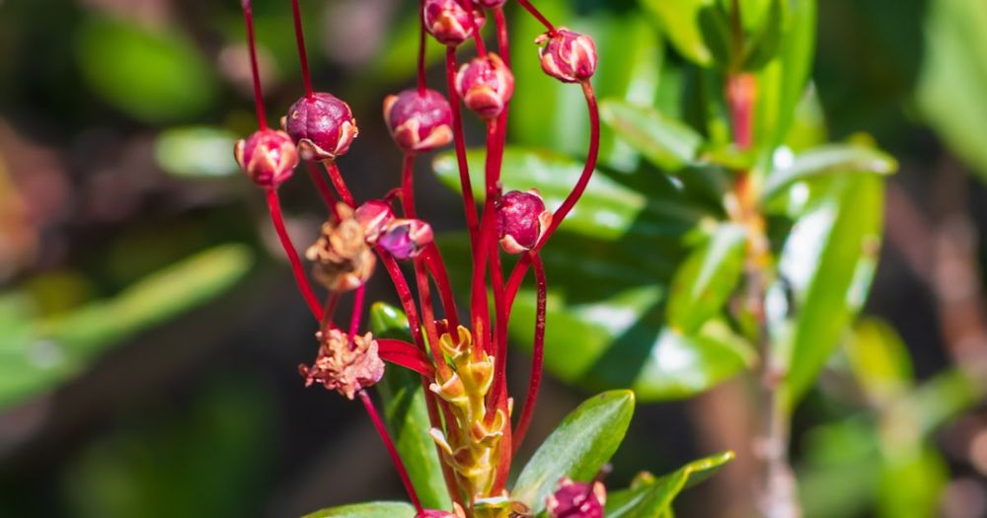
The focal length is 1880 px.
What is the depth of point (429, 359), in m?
0.128
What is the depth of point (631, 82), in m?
0.174
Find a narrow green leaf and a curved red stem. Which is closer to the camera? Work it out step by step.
Narrow green leaf: pixel (597, 198), depth ≈ 15.9 cm
Curved red stem: pixel (461, 149), depth ≈ 12.4 cm
Compare the depths: 12.4 < 15.9
Closer: curved red stem
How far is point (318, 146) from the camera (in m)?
0.123
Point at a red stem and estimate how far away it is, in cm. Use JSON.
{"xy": [569, 201], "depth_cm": 12.7}
